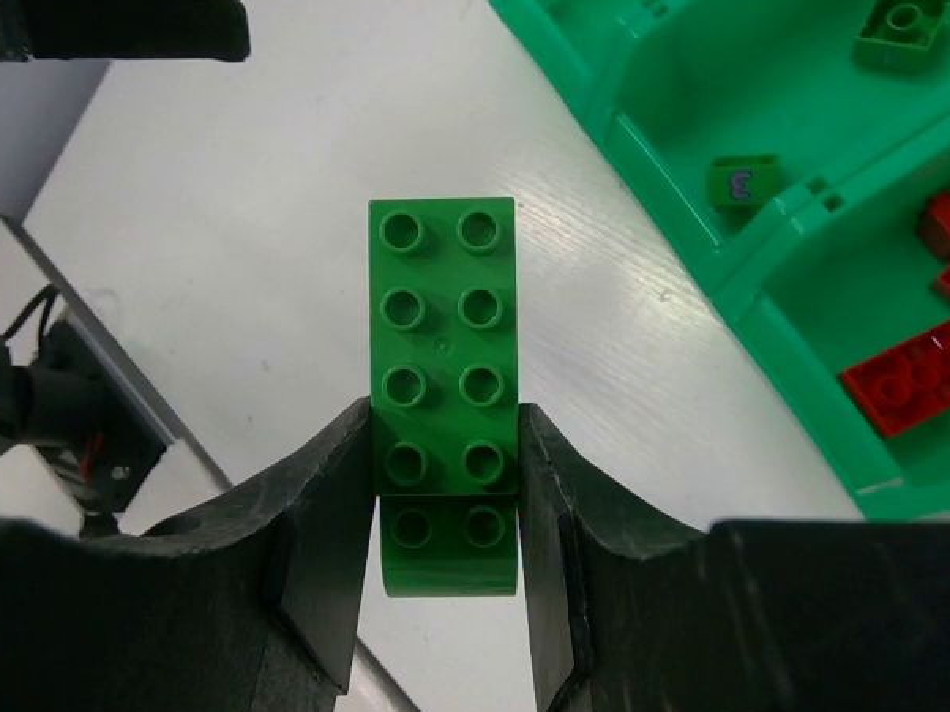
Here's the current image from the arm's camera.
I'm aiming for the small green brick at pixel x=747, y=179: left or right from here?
Right
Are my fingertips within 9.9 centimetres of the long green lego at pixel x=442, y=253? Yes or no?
Yes
